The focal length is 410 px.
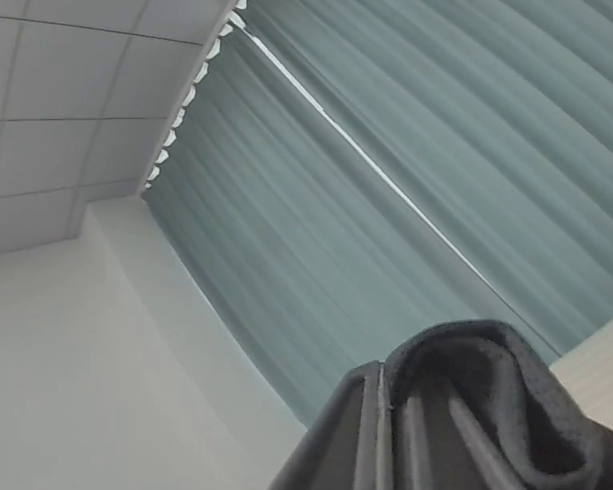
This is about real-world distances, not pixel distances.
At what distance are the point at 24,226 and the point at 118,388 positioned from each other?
4.113 feet

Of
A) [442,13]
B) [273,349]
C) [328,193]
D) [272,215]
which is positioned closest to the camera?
[442,13]

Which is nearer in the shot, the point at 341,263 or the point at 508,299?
the point at 508,299

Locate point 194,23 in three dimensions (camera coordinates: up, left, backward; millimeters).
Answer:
(1267, 710, -2205)

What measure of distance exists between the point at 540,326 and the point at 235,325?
6.390 ft

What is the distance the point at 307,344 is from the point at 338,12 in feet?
6.17

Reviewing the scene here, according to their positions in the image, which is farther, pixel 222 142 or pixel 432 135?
pixel 222 142

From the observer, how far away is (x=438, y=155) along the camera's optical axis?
1.74m

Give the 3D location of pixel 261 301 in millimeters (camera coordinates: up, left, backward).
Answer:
(-358, 282, -2664)

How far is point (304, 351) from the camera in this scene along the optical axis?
254.6 cm

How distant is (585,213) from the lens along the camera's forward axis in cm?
141.6

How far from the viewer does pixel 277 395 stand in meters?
2.78

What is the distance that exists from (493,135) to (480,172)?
0.17 metres

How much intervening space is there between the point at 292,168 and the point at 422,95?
844 mm

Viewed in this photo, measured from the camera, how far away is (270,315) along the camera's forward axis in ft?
8.68

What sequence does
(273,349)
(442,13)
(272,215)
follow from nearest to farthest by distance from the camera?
(442,13)
(272,215)
(273,349)

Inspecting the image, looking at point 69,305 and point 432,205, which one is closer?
point 432,205

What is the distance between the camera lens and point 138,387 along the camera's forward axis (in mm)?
2670

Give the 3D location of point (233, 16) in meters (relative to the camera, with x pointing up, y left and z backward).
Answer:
(1.364, 0.488, -2.279)

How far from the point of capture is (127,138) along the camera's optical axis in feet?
8.77

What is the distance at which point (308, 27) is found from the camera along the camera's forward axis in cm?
198.3

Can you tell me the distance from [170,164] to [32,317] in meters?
1.42

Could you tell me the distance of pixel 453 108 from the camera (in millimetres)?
1637
